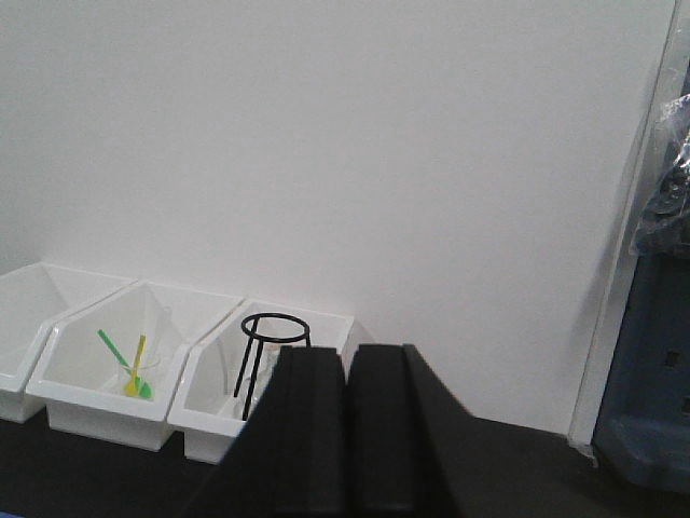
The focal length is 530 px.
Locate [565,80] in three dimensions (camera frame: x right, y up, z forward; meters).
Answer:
(0.265, 0.194, 0.636)

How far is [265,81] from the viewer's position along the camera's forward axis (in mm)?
686

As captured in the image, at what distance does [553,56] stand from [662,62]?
0.393ft

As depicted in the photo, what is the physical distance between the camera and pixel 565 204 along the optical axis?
0.664m

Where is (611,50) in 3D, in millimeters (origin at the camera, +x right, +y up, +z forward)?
(313, 225, 622)

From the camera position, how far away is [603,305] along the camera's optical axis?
675mm

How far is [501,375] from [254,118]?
1.557ft

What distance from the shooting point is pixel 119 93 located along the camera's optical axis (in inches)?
28.25

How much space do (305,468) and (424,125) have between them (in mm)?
630

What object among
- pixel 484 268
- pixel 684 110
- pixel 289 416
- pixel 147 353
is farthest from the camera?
pixel 147 353

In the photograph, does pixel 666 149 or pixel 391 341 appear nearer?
pixel 666 149

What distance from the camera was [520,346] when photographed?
708 mm

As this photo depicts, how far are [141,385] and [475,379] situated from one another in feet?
1.417

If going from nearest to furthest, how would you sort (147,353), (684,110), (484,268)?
(684,110)
(484,268)
(147,353)

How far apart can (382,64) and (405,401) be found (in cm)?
62.0

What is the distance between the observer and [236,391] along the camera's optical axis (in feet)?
2.155

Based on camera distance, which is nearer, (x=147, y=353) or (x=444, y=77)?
(x=444, y=77)

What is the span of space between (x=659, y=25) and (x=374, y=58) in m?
0.326

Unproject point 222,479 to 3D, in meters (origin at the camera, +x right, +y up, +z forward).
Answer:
(-0.017, -0.033, 0.074)

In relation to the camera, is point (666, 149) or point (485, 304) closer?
point (666, 149)

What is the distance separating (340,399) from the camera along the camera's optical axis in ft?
0.307

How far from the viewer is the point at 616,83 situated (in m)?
0.629

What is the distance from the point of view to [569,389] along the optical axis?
709 millimetres
